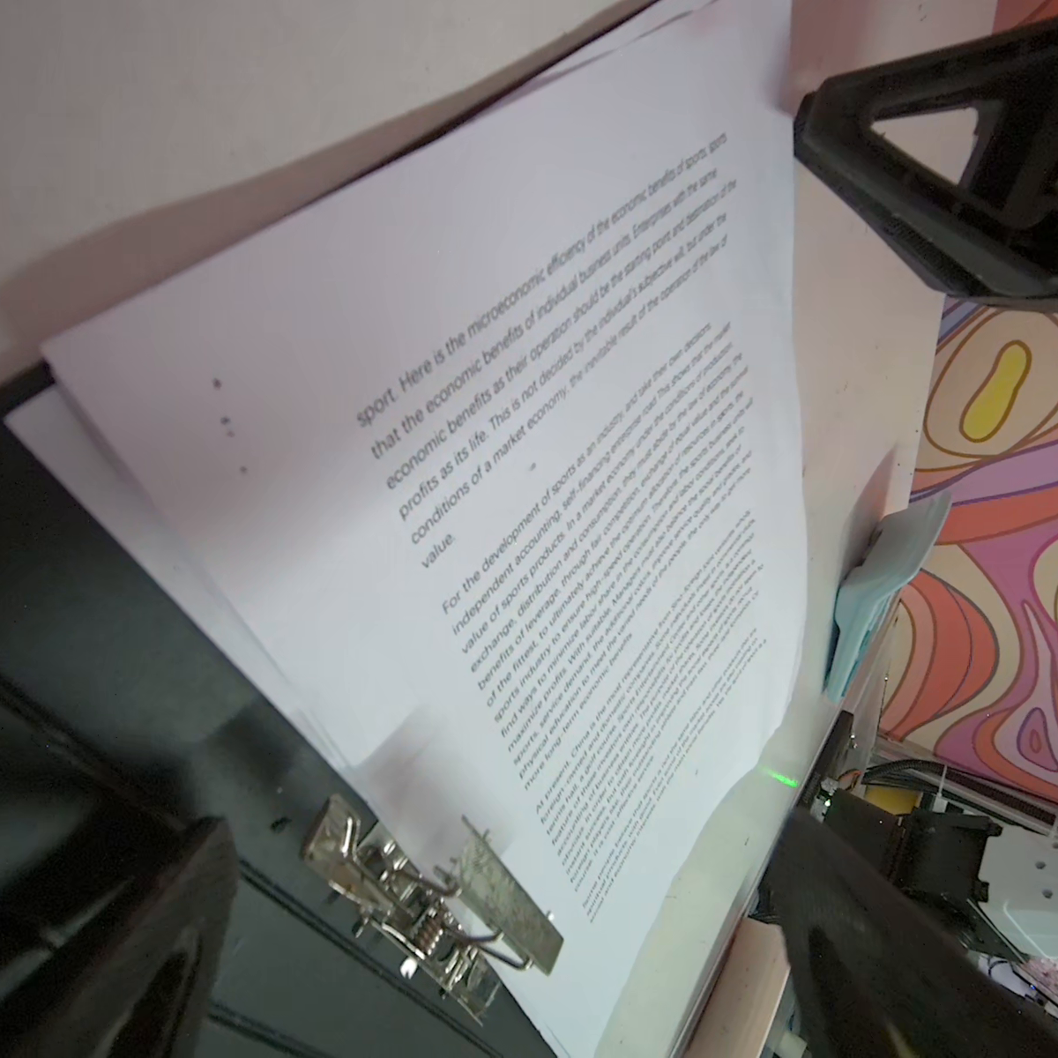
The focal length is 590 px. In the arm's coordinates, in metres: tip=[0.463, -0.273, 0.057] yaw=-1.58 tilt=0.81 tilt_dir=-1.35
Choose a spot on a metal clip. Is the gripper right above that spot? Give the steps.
Metal clip: pixel (357, 861)
Going straight down, the gripper lands at: (345, 743)
Error right in the picture ≈ 0.001 m
Error up in the picture ≈ -0.029 m
Picture right, in the arm's axes = (cos(yaw), sin(yaw)) = (cos(-1.58), sin(-1.58)) = (-0.009, -1.000)
Picture up, in the arm's axes = (-sin(yaw), cos(yaw)) = (1.000, -0.009)
Move = error right * picture right + error up * picture up = 0.001 * (-0.009, -1.000) + (-0.029) * (1.000, -0.009) = (-0.029, -0.001) m
Target = tip + move = (0.463, -0.273) + (-0.029, -0.001) = (0.434, -0.274) m
Length of the move = sqrt((-0.029)^2 + (-0.001)^2) = 0.029 m
Lined up (within 0.02 m)? 0.029 >= 0.02, so no
